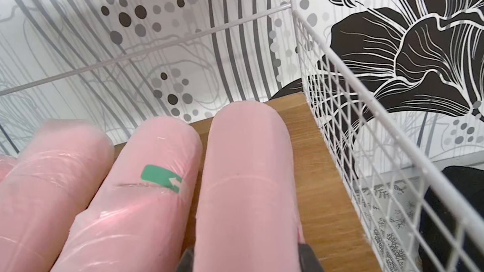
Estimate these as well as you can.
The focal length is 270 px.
how far r the fingers from the teal sticker
Report lengths in m. Just the number. 0.069
Left or right of the gripper: the roll at (112, 271)? left
From the tips of the fingers, how far forward along the approach axis is the roll at (112, 271) in m? Just the number. 0.006
